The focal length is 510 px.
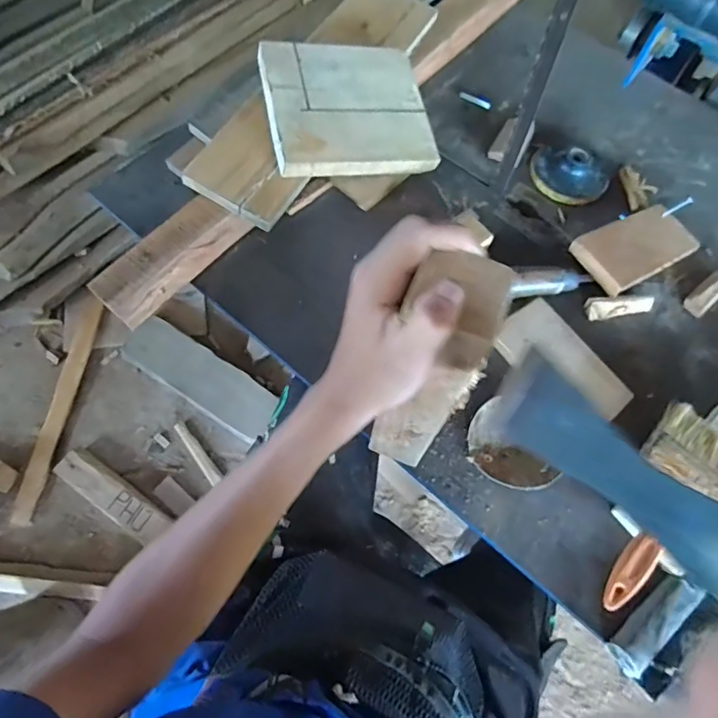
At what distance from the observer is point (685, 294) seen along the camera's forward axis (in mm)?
549

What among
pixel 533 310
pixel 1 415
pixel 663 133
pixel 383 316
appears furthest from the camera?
pixel 1 415

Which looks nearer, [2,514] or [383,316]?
[383,316]

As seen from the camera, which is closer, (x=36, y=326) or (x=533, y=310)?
(x=533, y=310)

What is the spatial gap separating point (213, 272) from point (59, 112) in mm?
996

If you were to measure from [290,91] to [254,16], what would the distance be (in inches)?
44.14

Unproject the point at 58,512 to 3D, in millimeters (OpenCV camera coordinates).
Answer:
(-669, 341, 1124)

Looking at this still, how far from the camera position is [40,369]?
129.0cm

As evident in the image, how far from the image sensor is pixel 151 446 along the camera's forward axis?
1203 mm

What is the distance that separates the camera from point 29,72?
44.90 inches

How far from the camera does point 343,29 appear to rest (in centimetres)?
62.1

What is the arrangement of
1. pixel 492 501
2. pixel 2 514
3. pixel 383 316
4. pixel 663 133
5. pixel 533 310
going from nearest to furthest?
pixel 383 316
pixel 492 501
pixel 533 310
pixel 663 133
pixel 2 514

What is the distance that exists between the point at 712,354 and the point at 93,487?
119.0cm

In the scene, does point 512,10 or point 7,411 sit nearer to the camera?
point 512,10

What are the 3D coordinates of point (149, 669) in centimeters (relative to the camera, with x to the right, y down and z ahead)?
(-11.7, 17.4, 28.4)

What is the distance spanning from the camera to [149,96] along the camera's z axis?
1293mm

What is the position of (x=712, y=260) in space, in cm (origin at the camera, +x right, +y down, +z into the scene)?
(40.0, -11.1, 57.2)

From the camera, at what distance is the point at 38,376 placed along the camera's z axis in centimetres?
128.0

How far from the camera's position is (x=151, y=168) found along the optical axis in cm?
57.9

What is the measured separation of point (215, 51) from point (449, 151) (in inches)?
41.48

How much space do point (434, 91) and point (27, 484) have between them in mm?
1159

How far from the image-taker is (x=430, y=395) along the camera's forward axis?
1.026ft

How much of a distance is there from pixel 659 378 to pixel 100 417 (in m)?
1.171
